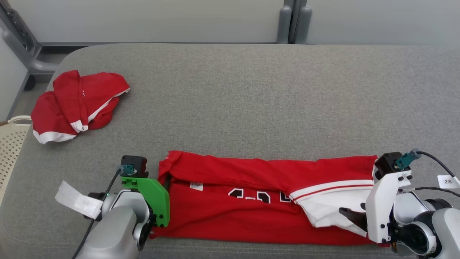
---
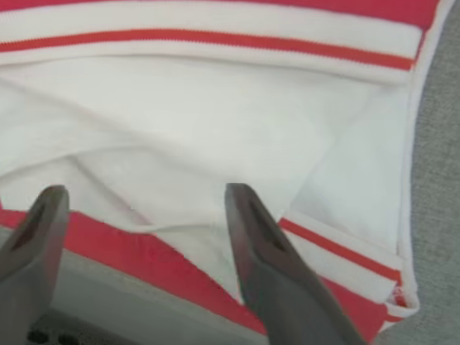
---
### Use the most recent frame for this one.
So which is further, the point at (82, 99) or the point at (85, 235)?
The point at (85, 235)

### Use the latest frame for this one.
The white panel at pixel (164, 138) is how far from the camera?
Approx. 13.3 centimetres

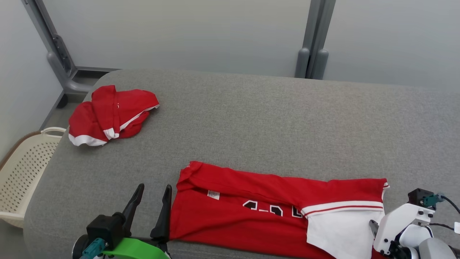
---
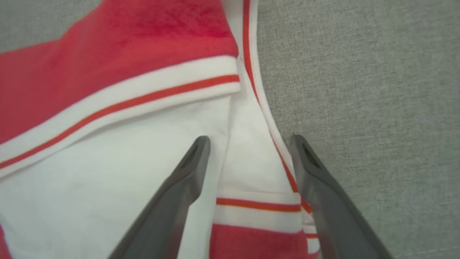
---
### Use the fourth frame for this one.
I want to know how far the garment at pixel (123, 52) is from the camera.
Approx. 10.4 centimetres

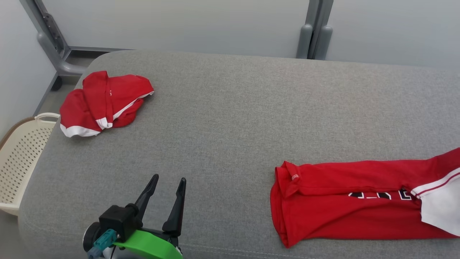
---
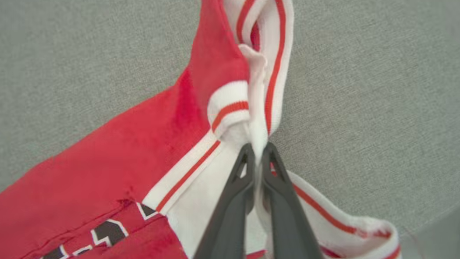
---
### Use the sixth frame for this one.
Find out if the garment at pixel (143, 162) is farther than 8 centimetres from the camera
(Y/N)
Y

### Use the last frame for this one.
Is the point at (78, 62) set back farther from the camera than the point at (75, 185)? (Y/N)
Y

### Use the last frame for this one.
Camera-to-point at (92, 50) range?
Approx. 19.4 centimetres

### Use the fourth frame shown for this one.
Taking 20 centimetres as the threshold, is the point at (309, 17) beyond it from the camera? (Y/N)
N

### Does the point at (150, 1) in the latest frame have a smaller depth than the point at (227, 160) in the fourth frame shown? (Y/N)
N

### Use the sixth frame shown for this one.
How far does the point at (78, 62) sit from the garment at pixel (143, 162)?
Approx. 10.9 centimetres

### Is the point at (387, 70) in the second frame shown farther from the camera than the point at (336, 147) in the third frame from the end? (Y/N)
Y

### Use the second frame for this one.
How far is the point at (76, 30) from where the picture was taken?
Approx. 12.1 centimetres

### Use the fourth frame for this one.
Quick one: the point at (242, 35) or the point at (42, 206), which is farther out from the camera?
The point at (42, 206)

